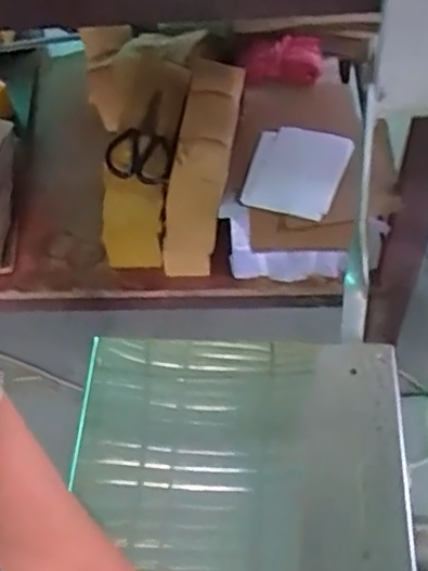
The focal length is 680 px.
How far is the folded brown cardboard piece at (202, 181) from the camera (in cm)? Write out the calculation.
Edge pixels: (220, 63), (179, 278)
Actual size: about 35.5 cm
Size in the image = sqrt((220 - 179)^2 + (278 - 63)^2) = 219 px
Depth = focal length * actual size / size in the image = 680 * 35.5 / 219 = 110.2 cm
